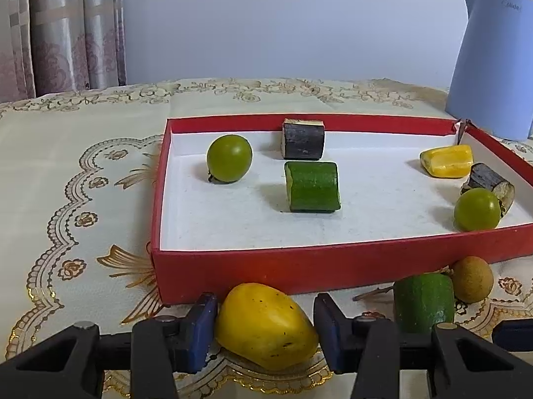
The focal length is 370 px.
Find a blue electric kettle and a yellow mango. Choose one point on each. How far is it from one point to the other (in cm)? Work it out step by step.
Blue electric kettle: at (511, 61), depth ≈ 41.0 cm
Yellow mango: at (264, 326), depth ≈ 13.4 cm
Offset in the image plane ≈ 43.5 cm
Depth offset = 41.0 - 13.4 = 27.6 cm
Straight-line distance = √(offset in the image plane² + depth offset²) = √(43.5² + 27.6²) = 51.5 cm
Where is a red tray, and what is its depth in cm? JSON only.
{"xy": [358, 262], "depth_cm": 17.7}
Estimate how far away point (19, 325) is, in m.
0.15
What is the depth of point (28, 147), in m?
0.33
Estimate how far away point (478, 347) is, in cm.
7.7
